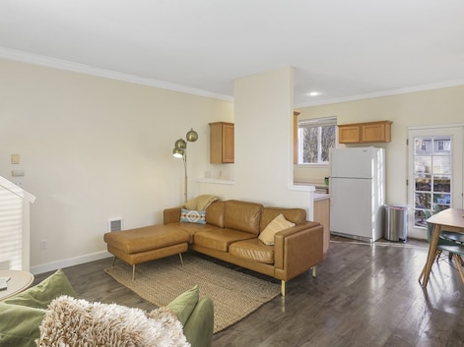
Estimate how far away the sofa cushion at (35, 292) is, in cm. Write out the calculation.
Endpoints: (5, 303), (63, 271)
True size ≈ 33.2 cm
Apparent size = √((63 − 5)² + (303 − 271)²) = 66 px
Focal length ≈ 290 px
Depth = focal length × true size ÷ apparent size = 290 × 33.2 ÷ 66 = 145.9 cm
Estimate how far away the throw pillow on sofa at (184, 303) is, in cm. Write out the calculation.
Endpoints: (171, 312), (198, 287)
True size ≈ 17.1 cm
Apparent size = √((198 − 171)² + (312 − 287)²) = 37 px
Depth = focal length × true size ÷ apparent size = 290 × 17.1 ÷ 37 = 134.0 cm
